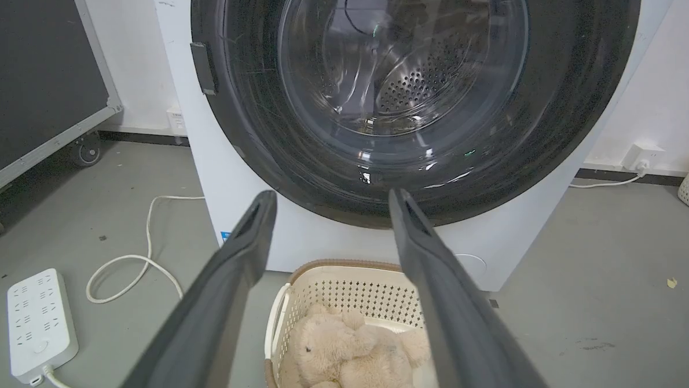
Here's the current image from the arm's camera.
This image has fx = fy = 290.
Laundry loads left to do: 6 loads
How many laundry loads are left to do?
6 loads
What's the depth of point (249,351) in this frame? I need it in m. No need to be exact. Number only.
0.53
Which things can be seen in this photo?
In view are a washing machine, a basket holding a fluffy plush toy, a white power strip, cables, a dark panel on wheels and two gripper fingers.
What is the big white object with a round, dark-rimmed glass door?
It is a front-loading washing machine.
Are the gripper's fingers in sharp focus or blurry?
The gripper's fingers look blurry.
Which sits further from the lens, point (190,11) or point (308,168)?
point (308,168)
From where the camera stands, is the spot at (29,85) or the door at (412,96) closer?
door
